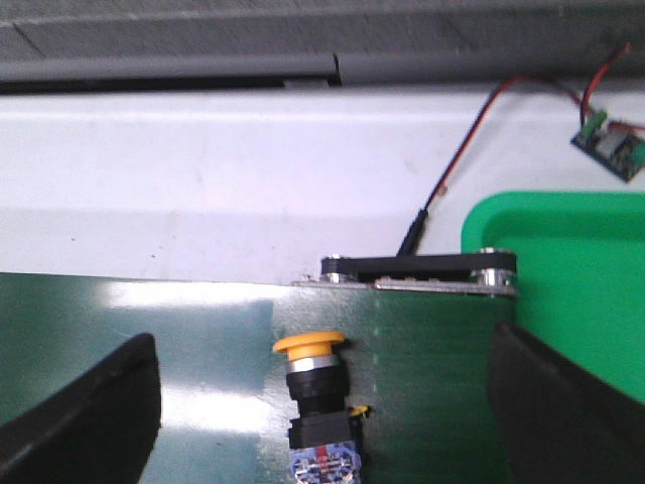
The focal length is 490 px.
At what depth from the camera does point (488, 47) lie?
342mm

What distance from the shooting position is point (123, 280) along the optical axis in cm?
30.7

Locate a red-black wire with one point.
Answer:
(469,138)

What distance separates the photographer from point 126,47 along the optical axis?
0.374 m

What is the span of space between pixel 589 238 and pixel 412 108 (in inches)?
6.41

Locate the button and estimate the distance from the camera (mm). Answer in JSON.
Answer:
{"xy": [314, 398], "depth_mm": 257}

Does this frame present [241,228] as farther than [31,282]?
Yes

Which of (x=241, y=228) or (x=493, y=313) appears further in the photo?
(x=241, y=228)

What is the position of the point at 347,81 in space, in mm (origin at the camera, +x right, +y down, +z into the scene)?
(24, -126, 421)

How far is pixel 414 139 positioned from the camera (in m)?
0.394

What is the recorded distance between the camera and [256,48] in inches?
14.32

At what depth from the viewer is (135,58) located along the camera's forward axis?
0.405 metres

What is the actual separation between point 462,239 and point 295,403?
0.486ft

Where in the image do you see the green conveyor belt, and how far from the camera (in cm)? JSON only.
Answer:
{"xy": [203, 404], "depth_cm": 27.7}

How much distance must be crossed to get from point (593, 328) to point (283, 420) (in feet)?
0.685

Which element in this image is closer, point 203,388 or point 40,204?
point 203,388

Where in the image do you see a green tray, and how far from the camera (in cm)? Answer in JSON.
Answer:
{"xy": [574, 273], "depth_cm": 33.8}

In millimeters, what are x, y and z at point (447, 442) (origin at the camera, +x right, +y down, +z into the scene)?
(65, 108, 254)

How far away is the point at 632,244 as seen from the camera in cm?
33.9

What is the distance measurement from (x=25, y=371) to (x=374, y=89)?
1.055ft

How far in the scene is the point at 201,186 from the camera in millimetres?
404
